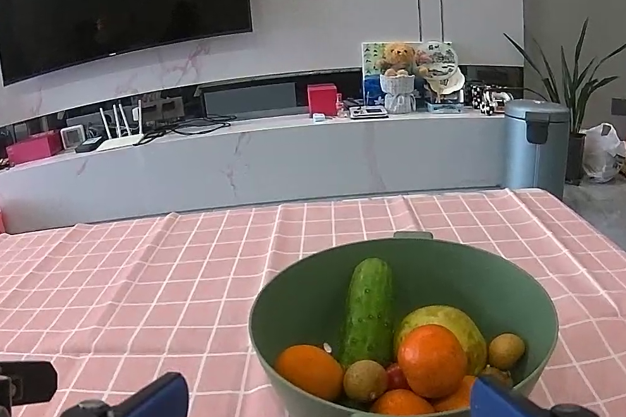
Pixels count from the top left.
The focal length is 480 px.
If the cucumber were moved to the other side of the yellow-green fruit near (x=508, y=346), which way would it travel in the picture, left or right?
right

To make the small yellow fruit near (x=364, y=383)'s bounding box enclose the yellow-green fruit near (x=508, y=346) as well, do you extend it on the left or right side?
right

